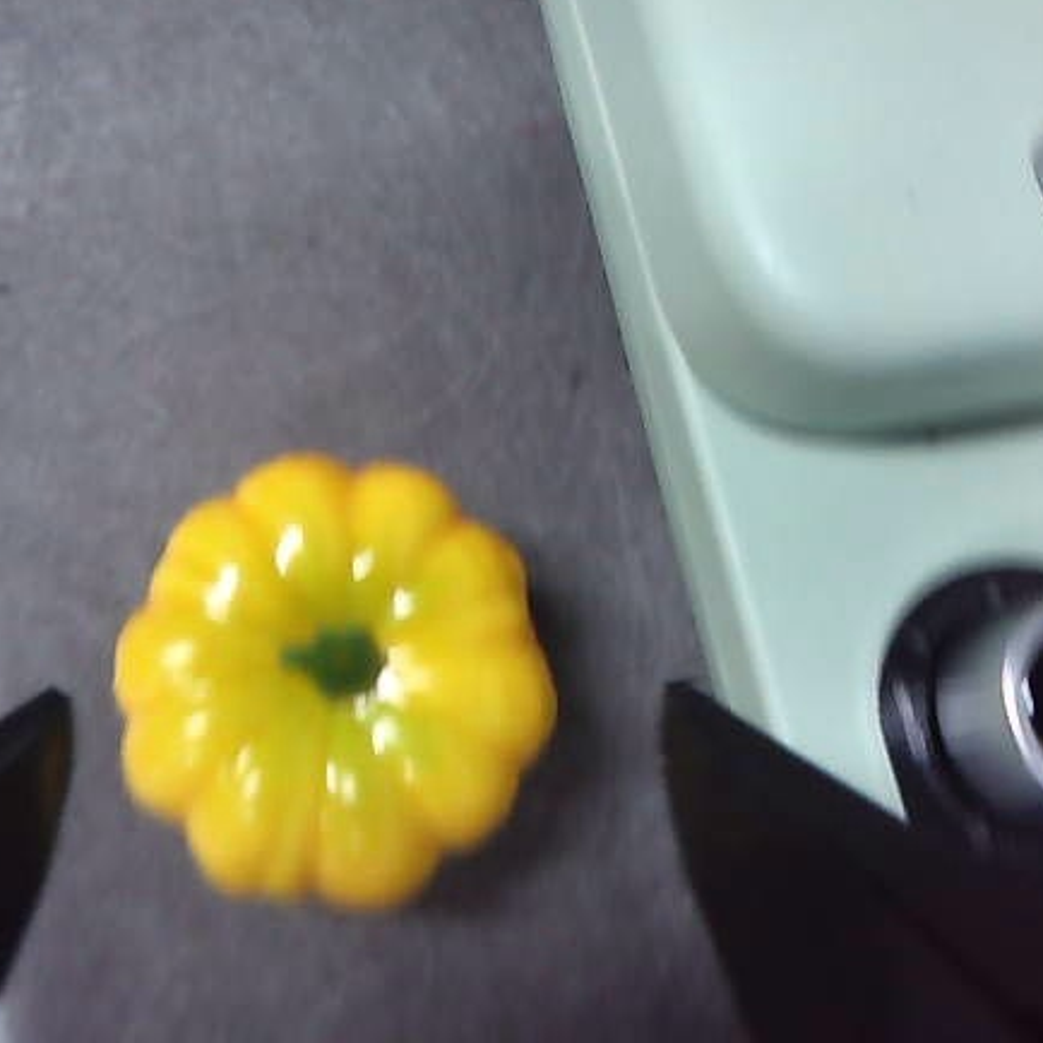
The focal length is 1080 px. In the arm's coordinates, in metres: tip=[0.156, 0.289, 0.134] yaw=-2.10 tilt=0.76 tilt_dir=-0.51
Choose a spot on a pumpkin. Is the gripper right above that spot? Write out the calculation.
Pumpkin: pixel (335, 669)
Spot straight below the gripper: (375, 780)
Gap right in the image ≈ -0.008 m
Gap up in the image ≈ 0.019 m
Image right, in the arm's axes = (cos(yaw), sin(yaw)) = (cos(-2.10), sin(-2.10)) = (-0.505, -0.863)
Image up, in the arm's axes = (-sin(yaw), cos(yaw)) = (0.863, -0.505)
Move = gap right × image right + gap up × image up = -0.008 × (-0.505, -0.863) + 0.019 × (0.863, -0.505) = (0.020, -0.003) m
New position = tip + move = (0.156, 0.289) + (0.020, -0.003) = (0.176, 0.286) m
Length of the move = √(0.020² + (-0.003)²) = 0.02022 m
Lined up (within 0.02 m)? 0.02022 ≥ 0.02, so no
